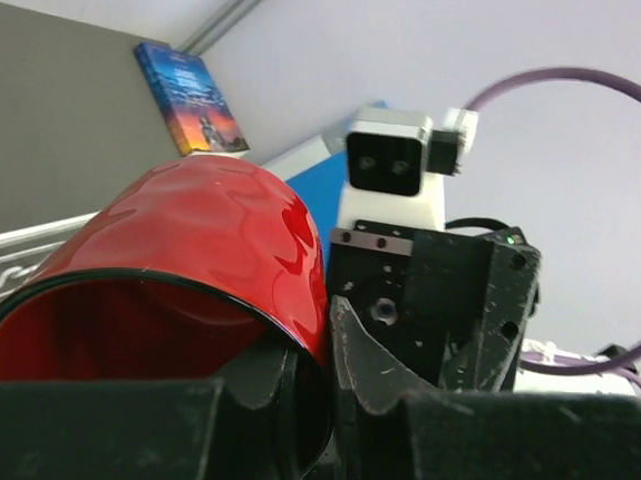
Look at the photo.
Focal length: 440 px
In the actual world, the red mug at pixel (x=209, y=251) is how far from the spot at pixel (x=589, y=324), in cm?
Approximately 80.5 cm.
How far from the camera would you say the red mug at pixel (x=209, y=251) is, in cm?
Approximately 10.0 cm.
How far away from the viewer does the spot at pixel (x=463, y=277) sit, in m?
Approximately 0.219 m.
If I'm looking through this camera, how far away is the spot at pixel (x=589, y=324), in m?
Approximately 0.732 m.
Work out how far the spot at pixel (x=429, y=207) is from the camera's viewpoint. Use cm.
Approximately 24.3 cm.
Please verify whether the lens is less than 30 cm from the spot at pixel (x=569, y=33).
No.
